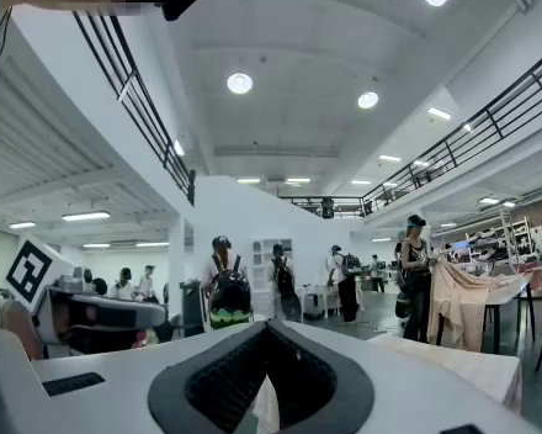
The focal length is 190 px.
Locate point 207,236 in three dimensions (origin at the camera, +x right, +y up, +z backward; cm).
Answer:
(-139.5, -41.0, -393.0)

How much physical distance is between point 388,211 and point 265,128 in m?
4.789

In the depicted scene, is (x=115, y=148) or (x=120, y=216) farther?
(x=120, y=216)

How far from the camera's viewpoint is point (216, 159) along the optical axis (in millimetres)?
7358

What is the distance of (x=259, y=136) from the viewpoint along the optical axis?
638.4 centimetres

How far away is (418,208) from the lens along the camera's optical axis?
13.539ft

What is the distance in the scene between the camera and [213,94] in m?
4.528

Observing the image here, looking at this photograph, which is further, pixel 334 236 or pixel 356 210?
pixel 356 210

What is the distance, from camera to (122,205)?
3.164m

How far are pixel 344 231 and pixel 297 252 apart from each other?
1.534 meters

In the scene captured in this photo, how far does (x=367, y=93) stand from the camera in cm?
372.8

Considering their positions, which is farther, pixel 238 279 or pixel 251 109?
pixel 251 109

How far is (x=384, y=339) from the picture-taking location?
767 mm

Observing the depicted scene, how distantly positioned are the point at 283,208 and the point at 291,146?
3604 mm

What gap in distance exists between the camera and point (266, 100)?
498.8cm

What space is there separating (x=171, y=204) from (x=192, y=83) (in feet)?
10.071

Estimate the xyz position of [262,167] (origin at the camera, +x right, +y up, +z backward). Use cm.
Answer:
(-34.9, 221.8, -812.0)

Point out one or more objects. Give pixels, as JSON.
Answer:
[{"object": "tablecloth", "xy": [469, 370]}]
